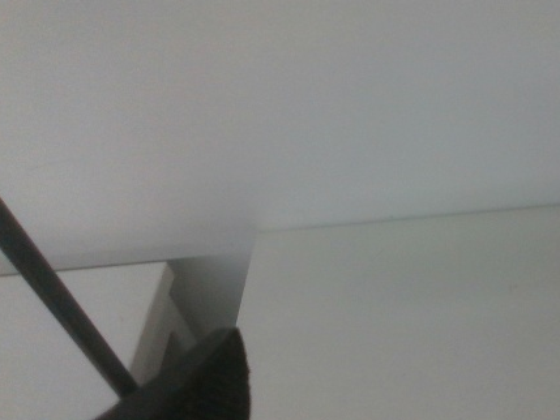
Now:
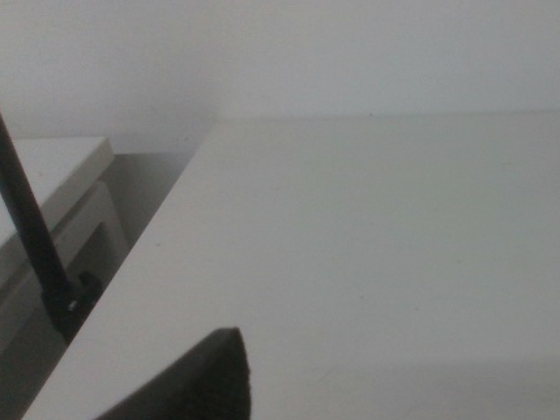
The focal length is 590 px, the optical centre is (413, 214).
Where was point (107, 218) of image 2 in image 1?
[177, 326]
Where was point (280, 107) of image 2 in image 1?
[313, 217]
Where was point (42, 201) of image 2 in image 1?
[134, 359]
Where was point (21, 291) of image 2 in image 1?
out of view
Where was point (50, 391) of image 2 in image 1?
out of view
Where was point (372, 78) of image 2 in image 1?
[394, 191]
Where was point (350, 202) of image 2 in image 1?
[389, 350]
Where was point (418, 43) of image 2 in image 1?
[433, 162]
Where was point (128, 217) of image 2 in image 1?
[190, 304]
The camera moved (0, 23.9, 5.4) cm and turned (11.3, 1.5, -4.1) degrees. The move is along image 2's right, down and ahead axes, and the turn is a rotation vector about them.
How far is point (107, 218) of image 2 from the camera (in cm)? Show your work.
In image 1: (177, 326)
Lens distortion: small
Corrected for the turn = (177, 326) rotated by (-11.3, -1.5, 4.1) degrees = (132, 435)
Disparity in y = 435 - 218 = 217 px
Pixels from centre = 435 - 214 = 221 px
Depth = (focal length * move down - pixels from centre * move ahead) / disparity = (590 * 23.9 - 221 * 5.4) / 217 = (14101 - 1193.4) / 217 = 12907.6 / 217 = 59.5 cm
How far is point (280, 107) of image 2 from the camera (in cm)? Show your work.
In image 1: (313, 217)
Lens distortion: small
Corrected for the turn = (313, 217) rotated by (-11.3, -1.5, 4.1) degrees = (291, 327)
Disparity in y = 327 - 107 = 220 px
Pixels from centre = 327 - 214 = 113 px
Depth = (focal length * move down - pixels from centre * move ahead) / disparity = (590 * 23.9 - 113 * 5.4) / 220 = (14101 - 610.2) / 220 = 13490.8 / 220 = 61.3 cm
